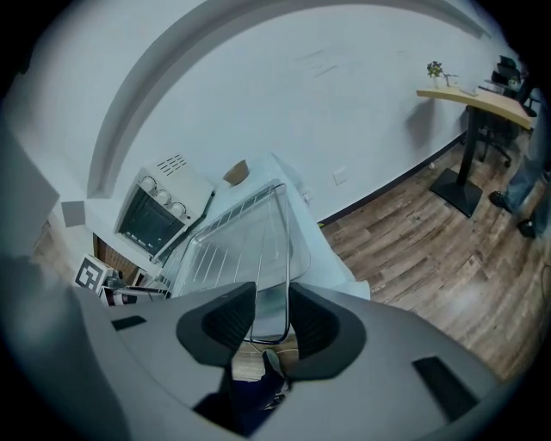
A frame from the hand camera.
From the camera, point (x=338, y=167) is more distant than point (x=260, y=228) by 49.4 cm.
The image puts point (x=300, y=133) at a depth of 58.7 cm.
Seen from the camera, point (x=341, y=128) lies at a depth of 57.2 cm.
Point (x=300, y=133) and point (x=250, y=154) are 27.5 cm apart.
